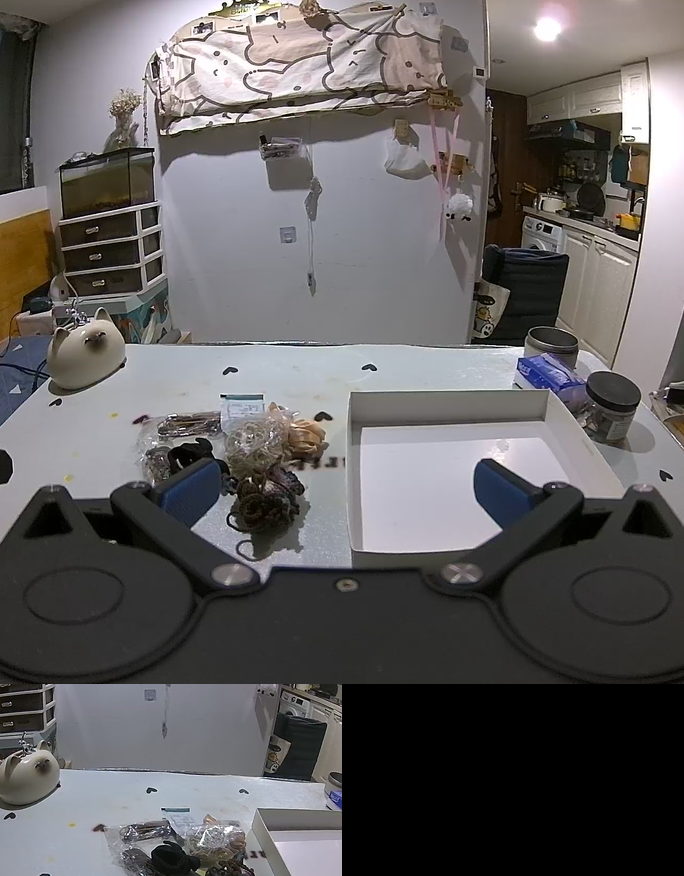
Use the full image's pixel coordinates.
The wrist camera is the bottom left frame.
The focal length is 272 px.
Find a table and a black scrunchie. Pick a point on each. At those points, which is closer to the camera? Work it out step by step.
Table: pixel (80, 839), depth ~ 52.5 cm
Black scrunchie: pixel (171, 857), depth ~ 46.1 cm
Compare the depths: 46.1 < 52.5
Closer to the camera: black scrunchie
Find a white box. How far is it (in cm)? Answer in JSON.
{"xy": [322, 850], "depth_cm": 51.0}
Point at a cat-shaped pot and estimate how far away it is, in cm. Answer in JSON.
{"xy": [28, 779], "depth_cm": 58.9}
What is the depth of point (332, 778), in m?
0.704
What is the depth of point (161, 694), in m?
1.229
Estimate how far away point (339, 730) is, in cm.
190.4
